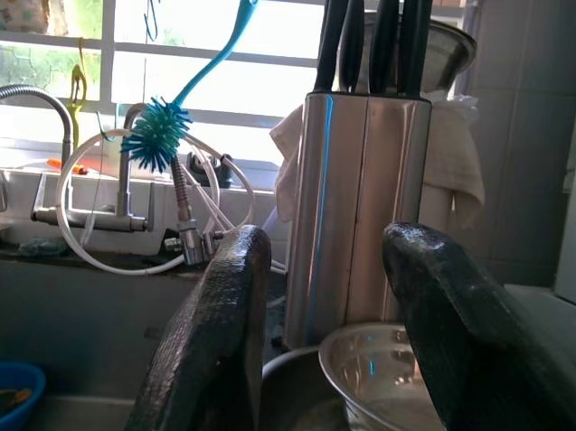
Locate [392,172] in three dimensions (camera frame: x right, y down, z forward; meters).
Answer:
(0.087, -0.036, 0.299)

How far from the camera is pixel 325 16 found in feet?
1.04

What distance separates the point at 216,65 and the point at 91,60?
0.28 meters

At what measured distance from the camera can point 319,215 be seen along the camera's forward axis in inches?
12.26

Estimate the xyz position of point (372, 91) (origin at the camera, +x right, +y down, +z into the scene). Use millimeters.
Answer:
(84, -124, 356)

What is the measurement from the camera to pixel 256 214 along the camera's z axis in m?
0.60

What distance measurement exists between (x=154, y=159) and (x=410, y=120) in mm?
292

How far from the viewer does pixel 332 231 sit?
308 mm

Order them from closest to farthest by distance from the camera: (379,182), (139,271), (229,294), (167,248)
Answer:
(229,294)
(379,182)
(167,248)
(139,271)

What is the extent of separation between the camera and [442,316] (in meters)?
0.07

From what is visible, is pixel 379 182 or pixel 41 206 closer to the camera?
pixel 379 182

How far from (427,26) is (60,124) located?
2.151 feet

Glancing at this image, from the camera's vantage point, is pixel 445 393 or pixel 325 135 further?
pixel 325 135

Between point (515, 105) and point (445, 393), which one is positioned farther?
point (515, 105)

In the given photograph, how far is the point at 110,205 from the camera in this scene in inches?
23.61

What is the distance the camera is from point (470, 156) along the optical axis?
0.45m

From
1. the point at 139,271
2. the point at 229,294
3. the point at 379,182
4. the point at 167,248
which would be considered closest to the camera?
the point at 229,294

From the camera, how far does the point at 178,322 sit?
0.06 meters

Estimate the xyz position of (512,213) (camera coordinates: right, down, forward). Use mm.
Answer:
(388, -3, 617)

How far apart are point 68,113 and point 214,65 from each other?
26.7cm

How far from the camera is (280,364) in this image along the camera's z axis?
0.27 metres

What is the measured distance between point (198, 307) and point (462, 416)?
0.05m

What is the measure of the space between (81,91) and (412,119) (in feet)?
1.92
